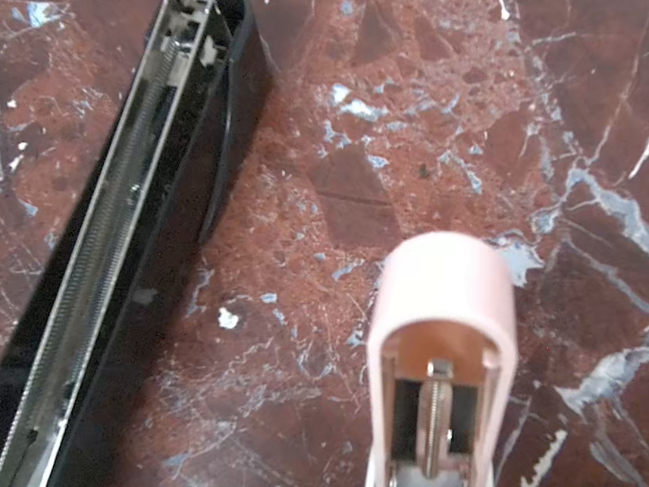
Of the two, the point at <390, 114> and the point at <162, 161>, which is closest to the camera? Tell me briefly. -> The point at <162, 161>, by the look of it.
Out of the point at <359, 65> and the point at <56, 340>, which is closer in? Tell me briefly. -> Going with the point at <56, 340>.
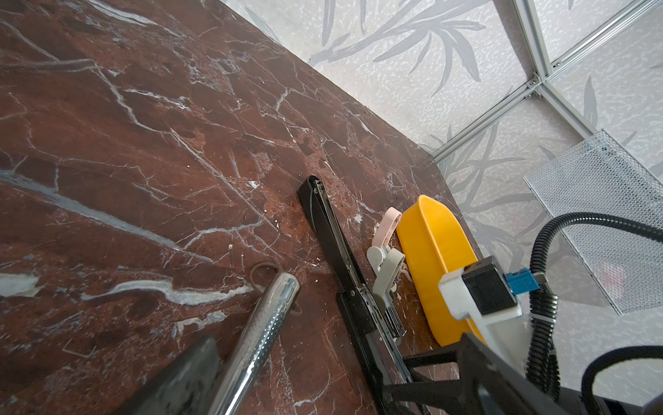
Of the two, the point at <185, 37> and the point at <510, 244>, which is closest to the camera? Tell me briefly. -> The point at <185, 37>, by the look of it.
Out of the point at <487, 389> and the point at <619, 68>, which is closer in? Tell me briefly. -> Going with the point at <487, 389>.
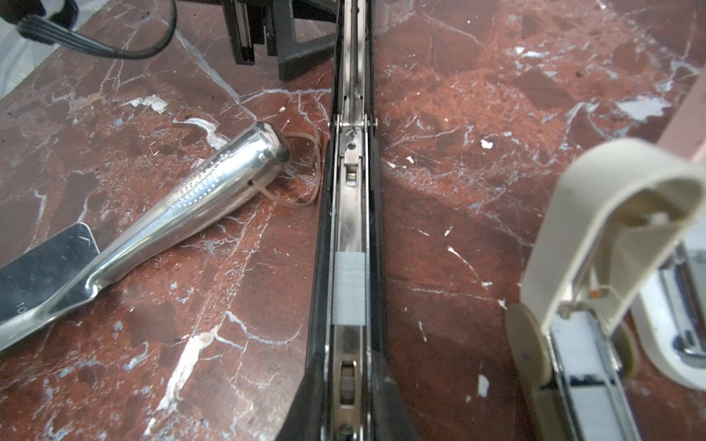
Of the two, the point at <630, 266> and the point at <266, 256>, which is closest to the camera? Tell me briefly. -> The point at <630, 266>, by the look of it.
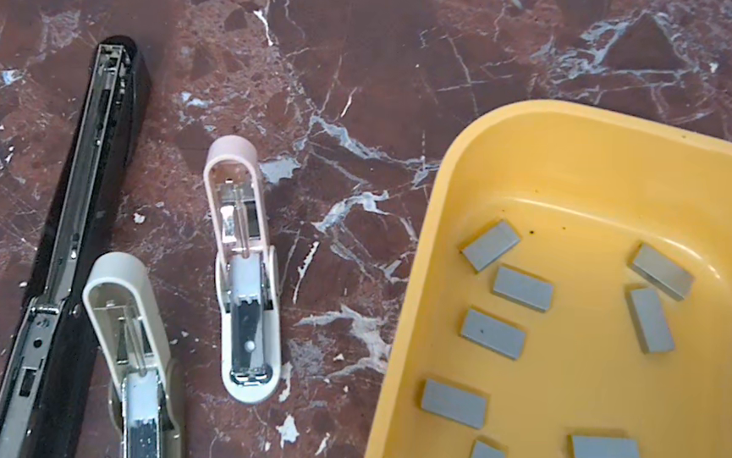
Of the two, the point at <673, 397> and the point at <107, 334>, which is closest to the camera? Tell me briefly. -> The point at <107, 334>, by the look of it.
